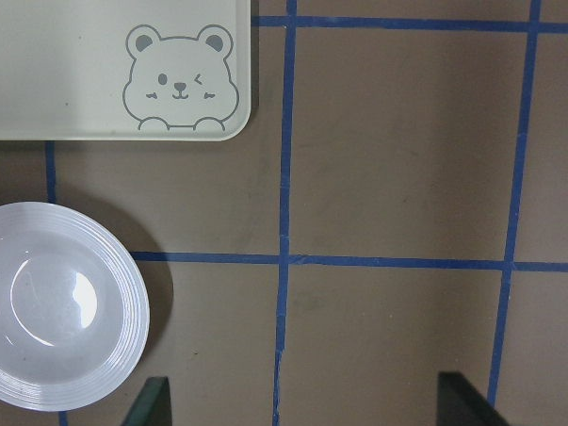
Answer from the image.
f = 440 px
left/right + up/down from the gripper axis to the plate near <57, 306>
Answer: The gripper should go 0.243 m to the left and 0.059 m down.
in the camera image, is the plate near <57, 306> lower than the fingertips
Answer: No.
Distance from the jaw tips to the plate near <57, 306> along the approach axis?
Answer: The plate near <57, 306>: 0.312 m.
